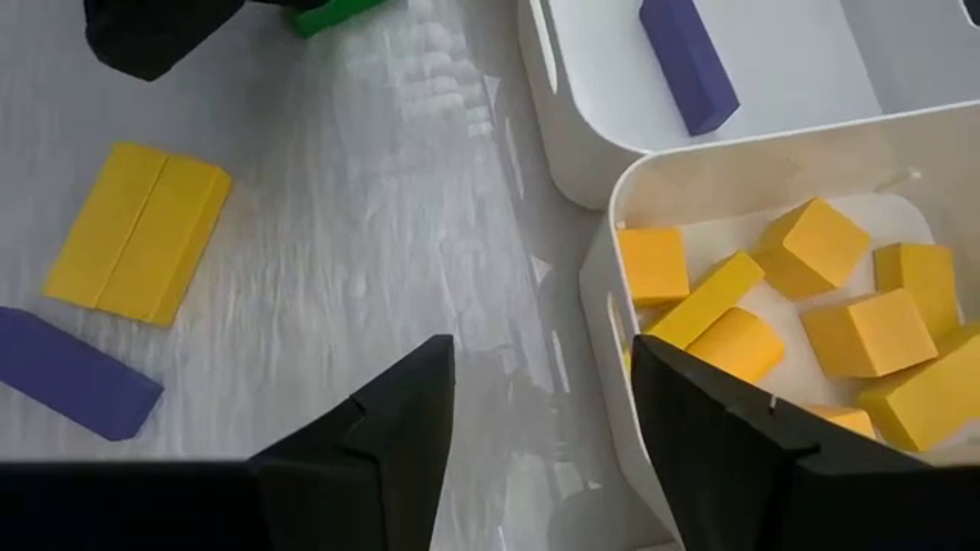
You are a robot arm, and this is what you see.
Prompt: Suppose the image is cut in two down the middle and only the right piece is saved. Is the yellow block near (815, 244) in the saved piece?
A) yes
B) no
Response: A

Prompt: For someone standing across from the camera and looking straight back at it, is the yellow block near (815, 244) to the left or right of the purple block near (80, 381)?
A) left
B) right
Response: A

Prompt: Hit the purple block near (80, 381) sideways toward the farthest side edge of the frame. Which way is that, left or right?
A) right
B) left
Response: A

